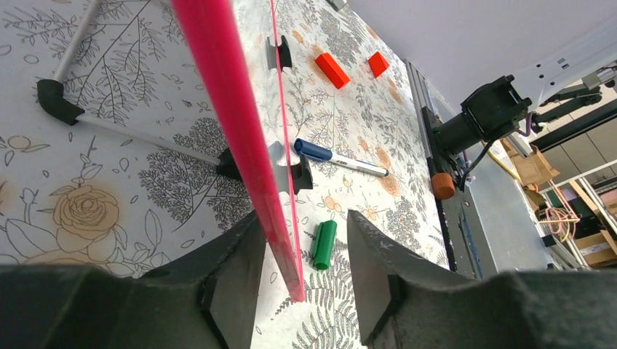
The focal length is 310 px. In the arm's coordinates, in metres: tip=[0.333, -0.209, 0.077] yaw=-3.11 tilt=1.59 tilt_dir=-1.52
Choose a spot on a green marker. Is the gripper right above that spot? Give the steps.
Green marker: pixel (327, 229)
Going straight down, the gripper lands at: (236, 266)
Gap right in the picture ≈ 0.067 m
Gap up in the picture ≈ 0.050 m
Picture right, in the arm's axes = (cos(yaw), sin(yaw)) = (cos(-3.11), sin(-3.11)) = (-1.000, -0.032)
Picture up, in the arm's axes = (-sin(yaw), cos(yaw)) = (0.032, -1.000)
Move = gap right × picture right + gap up × picture up = 0.067 × (-1.000, -0.032) + 0.050 × (0.032, -1.000) = (-0.065, -0.052) m
Target = tip + move = (0.333, -0.209) + (-0.065, -0.052) = (0.268, -0.261) m
Distance to move = √((-0.065)² + (-0.052)²) = 0.083 m
Lined up (within 0.02 m)? 0.083 ≥ 0.02, so no
